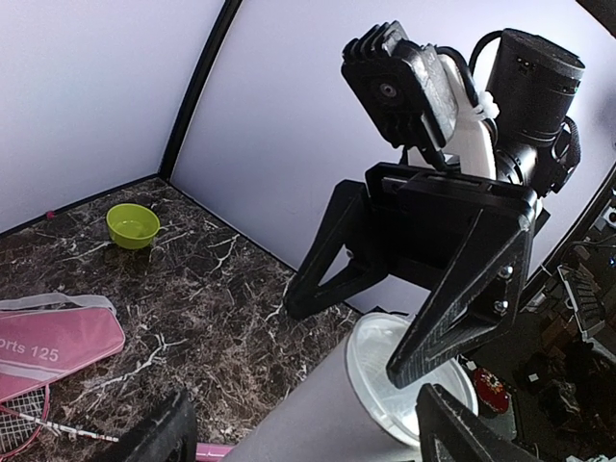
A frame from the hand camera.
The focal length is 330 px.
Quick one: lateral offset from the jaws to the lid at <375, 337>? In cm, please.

Right: 2.8 centimetres.

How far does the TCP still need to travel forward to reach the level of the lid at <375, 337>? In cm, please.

3.7 centimetres.

